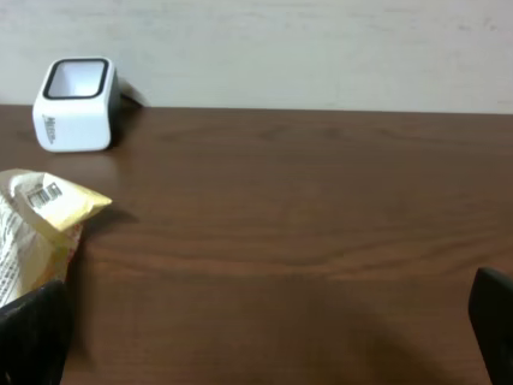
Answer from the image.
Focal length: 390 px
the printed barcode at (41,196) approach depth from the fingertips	20.5 cm
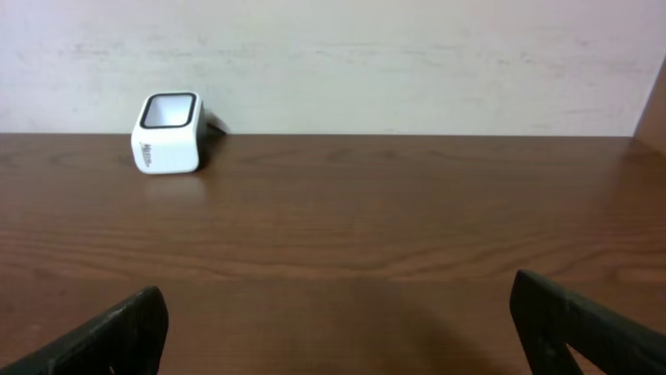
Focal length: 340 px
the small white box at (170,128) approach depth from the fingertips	37.6 cm
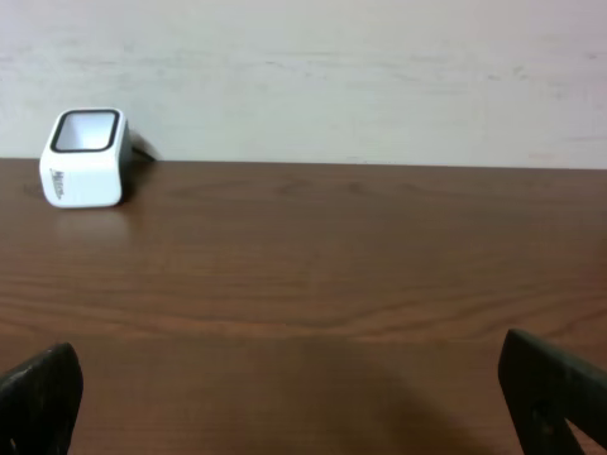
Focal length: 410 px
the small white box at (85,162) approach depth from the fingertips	36.8 cm
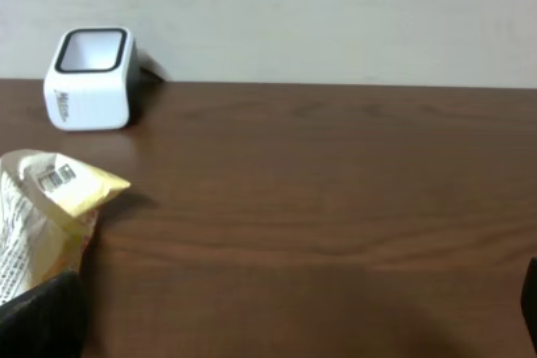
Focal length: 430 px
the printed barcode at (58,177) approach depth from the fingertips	20.7 cm
